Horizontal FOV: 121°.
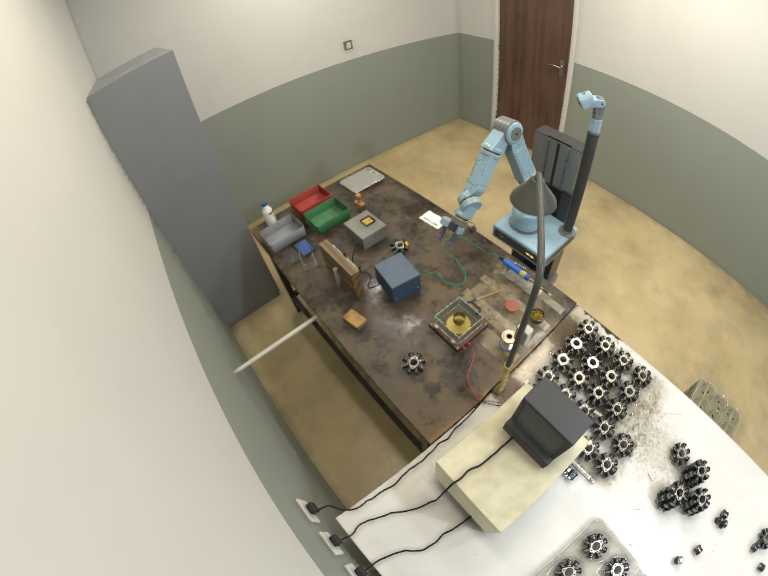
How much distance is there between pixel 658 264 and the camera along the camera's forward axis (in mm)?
2343

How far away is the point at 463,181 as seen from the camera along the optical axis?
3.196m

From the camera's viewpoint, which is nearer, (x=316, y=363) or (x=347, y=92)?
(x=316, y=363)

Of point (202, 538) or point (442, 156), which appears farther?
point (442, 156)

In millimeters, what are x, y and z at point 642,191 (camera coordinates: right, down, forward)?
(2328, -869, 2613)

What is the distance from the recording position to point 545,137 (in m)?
1.475

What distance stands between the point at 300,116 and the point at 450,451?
287.8 cm

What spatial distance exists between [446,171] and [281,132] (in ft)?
5.156

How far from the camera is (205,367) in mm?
1021

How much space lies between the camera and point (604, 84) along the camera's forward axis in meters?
2.330

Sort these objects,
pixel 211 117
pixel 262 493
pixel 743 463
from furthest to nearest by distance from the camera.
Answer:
pixel 211 117 > pixel 743 463 > pixel 262 493

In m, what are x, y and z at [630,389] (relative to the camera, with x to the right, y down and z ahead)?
(0.905, 0.373, 1.083)

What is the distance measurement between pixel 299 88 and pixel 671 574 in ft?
12.052

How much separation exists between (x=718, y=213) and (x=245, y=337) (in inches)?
151.15

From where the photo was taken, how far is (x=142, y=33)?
5.283ft

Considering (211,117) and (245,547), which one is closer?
(245,547)

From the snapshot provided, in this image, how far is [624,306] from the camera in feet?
7.098

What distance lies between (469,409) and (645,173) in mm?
2784

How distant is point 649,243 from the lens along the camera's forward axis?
2.488 meters

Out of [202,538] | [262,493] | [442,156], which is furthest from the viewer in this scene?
[442,156]

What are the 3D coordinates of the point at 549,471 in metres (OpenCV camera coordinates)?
(0.423, 0.469, 0.780)

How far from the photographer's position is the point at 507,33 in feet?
9.037

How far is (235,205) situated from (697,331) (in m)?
3.227
